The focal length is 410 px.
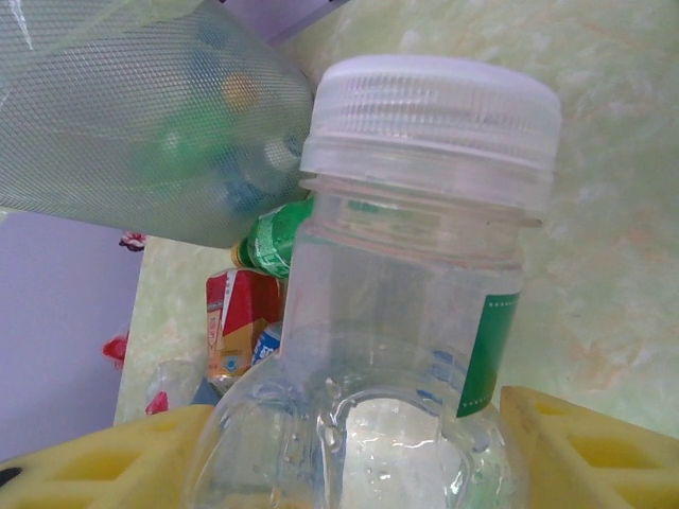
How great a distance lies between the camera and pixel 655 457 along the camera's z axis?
0.201ft

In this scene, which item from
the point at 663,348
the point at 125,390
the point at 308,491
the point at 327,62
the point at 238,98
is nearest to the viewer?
the point at 308,491

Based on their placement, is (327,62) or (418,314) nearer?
(418,314)

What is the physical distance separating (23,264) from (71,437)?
256 millimetres

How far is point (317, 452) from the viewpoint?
0.06 meters

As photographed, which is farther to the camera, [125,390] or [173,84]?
[125,390]

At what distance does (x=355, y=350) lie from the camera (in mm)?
66

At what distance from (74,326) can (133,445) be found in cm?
64.9

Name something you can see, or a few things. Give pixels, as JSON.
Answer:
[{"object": "clear bottle", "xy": [414, 308]}]

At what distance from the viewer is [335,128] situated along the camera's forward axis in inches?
2.72

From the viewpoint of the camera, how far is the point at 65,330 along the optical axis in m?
0.60

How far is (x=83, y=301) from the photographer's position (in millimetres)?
617

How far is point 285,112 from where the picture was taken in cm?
36.4

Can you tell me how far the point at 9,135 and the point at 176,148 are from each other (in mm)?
97

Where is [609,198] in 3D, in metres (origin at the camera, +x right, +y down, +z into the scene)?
(0.152, -0.032, 0.233)

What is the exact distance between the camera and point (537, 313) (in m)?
0.24

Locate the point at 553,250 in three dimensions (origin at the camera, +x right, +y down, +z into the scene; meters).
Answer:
(0.126, -0.003, 0.246)

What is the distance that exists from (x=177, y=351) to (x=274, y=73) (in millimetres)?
335
